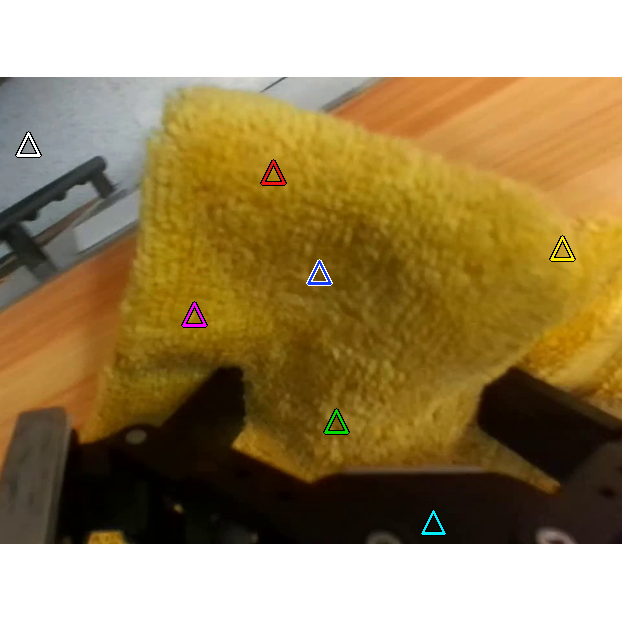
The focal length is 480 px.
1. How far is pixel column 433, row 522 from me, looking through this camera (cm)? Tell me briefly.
Depth: 7.7 cm.
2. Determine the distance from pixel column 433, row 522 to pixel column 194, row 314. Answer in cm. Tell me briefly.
Approximately 7.5 cm.
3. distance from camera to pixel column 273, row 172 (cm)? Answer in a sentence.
Pixel column 273, row 172 sits about 10.8 cm away.
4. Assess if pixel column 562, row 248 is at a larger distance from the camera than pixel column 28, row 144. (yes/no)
No.
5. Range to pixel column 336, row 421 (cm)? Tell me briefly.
Maybe 13.0 cm.
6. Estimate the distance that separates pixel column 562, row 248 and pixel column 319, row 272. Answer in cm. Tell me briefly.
5.5 cm or so.
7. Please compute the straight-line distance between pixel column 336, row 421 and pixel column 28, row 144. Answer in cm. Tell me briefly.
Just about 75.8 cm.
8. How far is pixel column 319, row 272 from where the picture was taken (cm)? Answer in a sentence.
I'd estimate 11.9 cm.
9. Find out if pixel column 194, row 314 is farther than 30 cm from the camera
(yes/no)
No.
